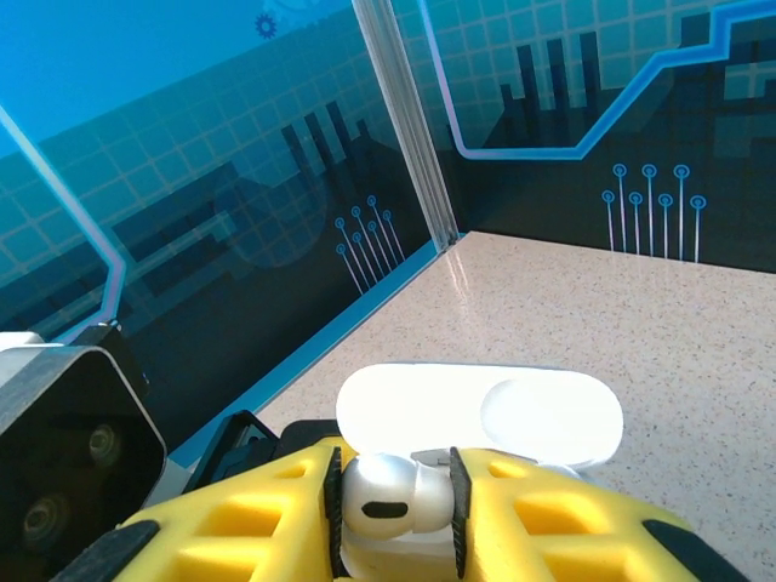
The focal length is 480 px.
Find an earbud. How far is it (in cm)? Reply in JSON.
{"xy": [394, 496], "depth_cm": 8.2}
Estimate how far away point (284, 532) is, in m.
0.060
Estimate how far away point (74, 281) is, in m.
0.553
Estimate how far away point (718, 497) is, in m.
0.379
